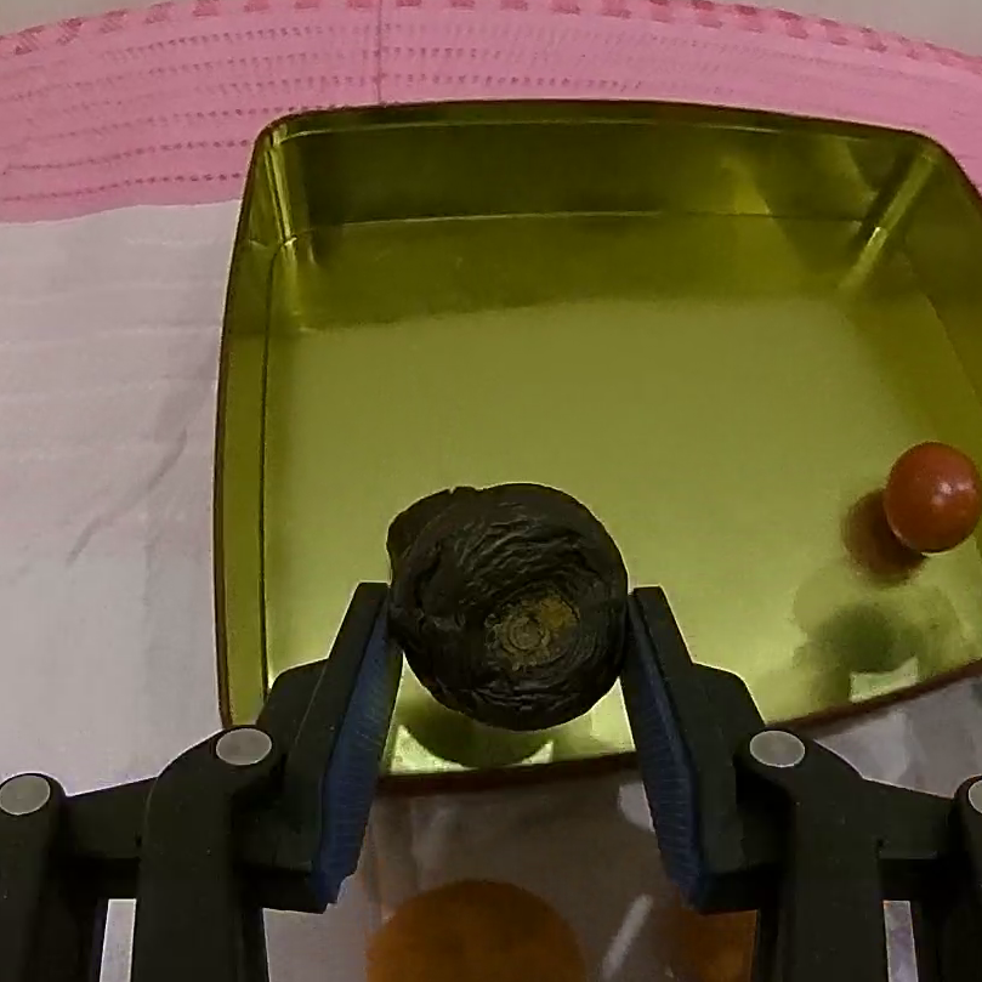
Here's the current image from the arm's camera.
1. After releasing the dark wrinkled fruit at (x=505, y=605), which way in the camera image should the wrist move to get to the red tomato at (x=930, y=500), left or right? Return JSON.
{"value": "right"}
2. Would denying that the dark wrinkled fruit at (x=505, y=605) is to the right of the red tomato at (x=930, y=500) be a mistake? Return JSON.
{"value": "no"}
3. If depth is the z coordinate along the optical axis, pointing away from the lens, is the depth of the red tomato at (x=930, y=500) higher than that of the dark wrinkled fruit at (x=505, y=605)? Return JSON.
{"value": "yes"}
